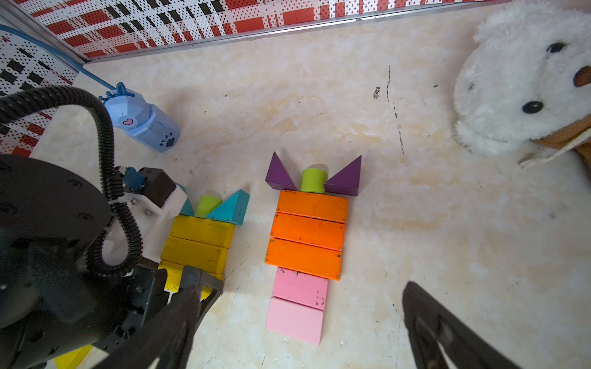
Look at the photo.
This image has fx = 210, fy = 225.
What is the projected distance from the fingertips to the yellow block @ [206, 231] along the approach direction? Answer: Approximately 159 mm.
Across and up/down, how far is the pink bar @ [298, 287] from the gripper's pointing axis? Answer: Move the gripper 1 mm right and 113 mm down.
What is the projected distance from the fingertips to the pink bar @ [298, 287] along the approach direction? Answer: Approximately 94 mm.
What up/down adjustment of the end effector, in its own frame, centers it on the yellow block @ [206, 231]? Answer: Shift 93 mm down.
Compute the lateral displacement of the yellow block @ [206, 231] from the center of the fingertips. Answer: About 125 mm left.
